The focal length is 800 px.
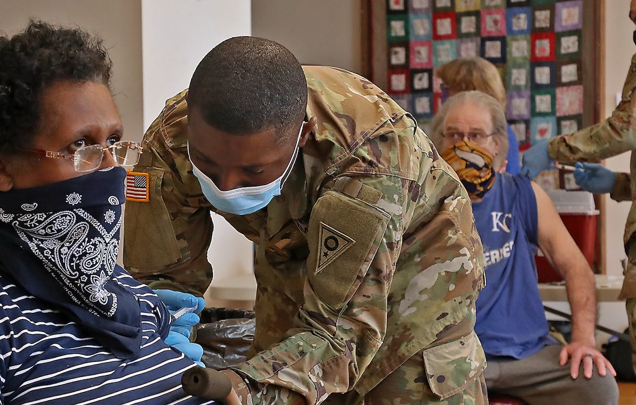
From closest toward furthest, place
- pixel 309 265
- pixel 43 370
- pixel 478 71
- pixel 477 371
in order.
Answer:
1. pixel 43 370
2. pixel 309 265
3. pixel 477 371
4. pixel 478 71

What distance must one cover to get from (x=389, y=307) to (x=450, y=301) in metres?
0.13

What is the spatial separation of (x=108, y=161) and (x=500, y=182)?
176 cm

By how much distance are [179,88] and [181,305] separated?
1.63m

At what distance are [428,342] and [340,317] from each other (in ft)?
1.13

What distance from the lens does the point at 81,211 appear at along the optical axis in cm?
117

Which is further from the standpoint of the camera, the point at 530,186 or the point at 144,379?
the point at 530,186

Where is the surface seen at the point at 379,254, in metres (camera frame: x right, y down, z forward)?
(0.11, 0.09, 1.41)

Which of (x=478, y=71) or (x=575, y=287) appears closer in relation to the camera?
(x=575, y=287)

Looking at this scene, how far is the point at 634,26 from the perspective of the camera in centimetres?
492

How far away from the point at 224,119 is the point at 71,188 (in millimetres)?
271

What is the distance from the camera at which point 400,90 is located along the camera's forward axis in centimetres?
543

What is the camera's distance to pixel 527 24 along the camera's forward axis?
5.18 metres

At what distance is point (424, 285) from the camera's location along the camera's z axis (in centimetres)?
165

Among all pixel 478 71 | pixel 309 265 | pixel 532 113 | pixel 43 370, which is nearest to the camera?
pixel 43 370

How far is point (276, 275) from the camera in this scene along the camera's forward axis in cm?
182

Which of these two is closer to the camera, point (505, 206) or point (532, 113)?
point (505, 206)

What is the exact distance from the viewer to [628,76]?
309cm

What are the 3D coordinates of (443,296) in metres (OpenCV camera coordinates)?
(0.26, 0.20, 1.67)

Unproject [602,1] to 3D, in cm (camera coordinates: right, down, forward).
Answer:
(175, -124, 497)

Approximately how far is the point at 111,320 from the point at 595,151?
232 centimetres

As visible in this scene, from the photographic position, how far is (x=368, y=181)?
1407mm

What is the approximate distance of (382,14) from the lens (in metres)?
5.43
